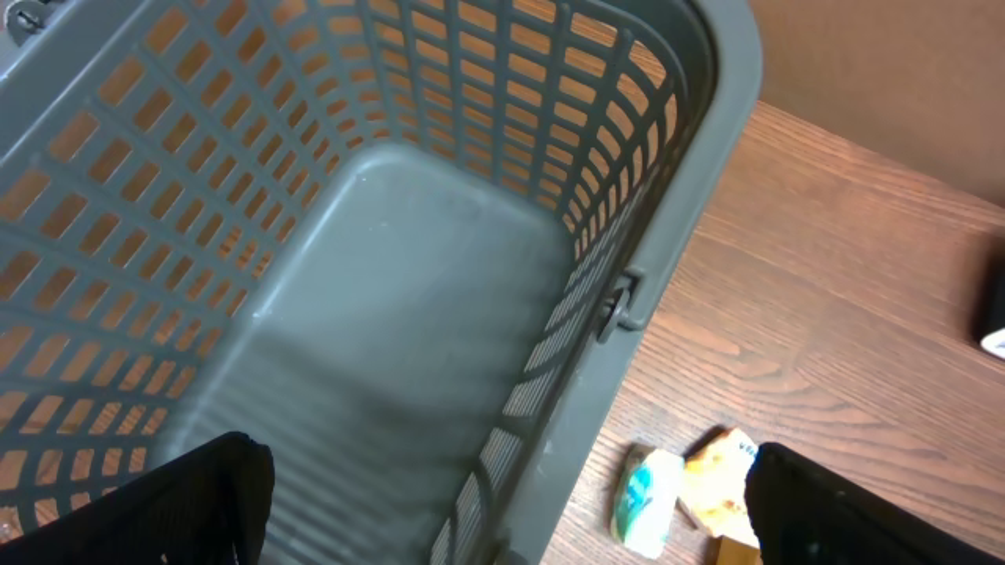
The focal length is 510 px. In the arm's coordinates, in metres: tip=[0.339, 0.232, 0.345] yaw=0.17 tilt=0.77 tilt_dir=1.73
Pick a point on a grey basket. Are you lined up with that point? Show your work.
Grey basket: at (354, 198)
Where the gripper would land if lowered straight down: (495, 451)
Gap right in the image ≈ -0.138 m
Gap up in the image ≈ 0.229 m
Image right, in the arm's axes = (cos(yaw), sin(yaw)) = (cos(0.17), sin(0.17)) = (0.986, 0.169)
Image up, in the arm's axes = (-sin(yaw), cos(yaw)) = (-0.169, 0.986)
Move = gap right · image right + gap up · image up = -0.138 · (0.986, 0.169) + 0.229 · (-0.169, 0.986) = (-0.175, 0.202) m
Target = tip + move = (0.339, 0.232) + (-0.175, 0.202) = (0.164, 0.434) m
Distance to move = √((-0.175)² + 0.202²) = 0.267 m
Lined up (within 0.02 m)? 0.267 ≥ 0.02, so no
